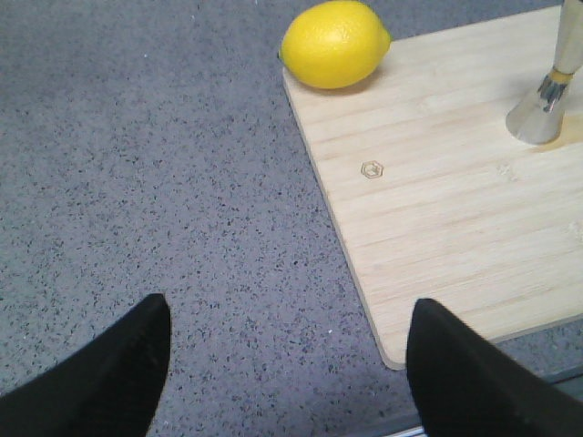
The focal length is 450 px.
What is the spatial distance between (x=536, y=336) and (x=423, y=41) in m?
0.279

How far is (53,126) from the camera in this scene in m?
0.418

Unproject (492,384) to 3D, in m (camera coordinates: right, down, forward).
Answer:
(0.034, 0.031, 0.077)

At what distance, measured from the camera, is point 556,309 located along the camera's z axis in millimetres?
279

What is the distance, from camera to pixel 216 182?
1.217 ft

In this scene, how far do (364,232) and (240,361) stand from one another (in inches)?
4.70

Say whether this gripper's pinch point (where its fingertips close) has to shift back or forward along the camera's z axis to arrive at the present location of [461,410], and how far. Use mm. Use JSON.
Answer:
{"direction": "back", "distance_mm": 29}

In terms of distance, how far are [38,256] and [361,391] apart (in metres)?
0.252

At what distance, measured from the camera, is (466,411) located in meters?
0.085

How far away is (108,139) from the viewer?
405mm

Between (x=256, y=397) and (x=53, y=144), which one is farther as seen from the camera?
(x=53, y=144)

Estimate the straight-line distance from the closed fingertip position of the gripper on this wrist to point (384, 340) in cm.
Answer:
17.6

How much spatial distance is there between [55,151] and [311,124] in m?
0.228

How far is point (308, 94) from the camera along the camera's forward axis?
1.299ft

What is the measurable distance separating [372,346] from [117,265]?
0.190 meters

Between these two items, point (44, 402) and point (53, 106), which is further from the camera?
point (53, 106)

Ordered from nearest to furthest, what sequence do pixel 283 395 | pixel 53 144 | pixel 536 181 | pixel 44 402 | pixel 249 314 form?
pixel 44 402, pixel 283 395, pixel 249 314, pixel 536 181, pixel 53 144

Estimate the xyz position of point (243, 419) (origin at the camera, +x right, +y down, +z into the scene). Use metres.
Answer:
(-0.029, 0.130, 0.269)

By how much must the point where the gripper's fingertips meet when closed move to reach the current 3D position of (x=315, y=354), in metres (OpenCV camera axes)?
(0.015, 0.066, 0.171)

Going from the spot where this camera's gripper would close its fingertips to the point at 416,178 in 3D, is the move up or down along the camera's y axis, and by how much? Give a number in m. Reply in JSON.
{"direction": "up", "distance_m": 0.049}

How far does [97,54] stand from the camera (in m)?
0.475

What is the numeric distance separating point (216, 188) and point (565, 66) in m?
0.265

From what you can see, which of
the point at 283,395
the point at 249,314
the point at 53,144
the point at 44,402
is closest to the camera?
the point at 44,402

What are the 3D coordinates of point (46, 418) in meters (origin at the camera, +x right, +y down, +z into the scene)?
(-0.034, 0.030, 0.063)

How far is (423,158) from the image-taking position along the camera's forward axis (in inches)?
13.76

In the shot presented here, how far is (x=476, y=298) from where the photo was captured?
285 mm

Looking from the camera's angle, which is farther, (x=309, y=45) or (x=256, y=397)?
(x=309, y=45)
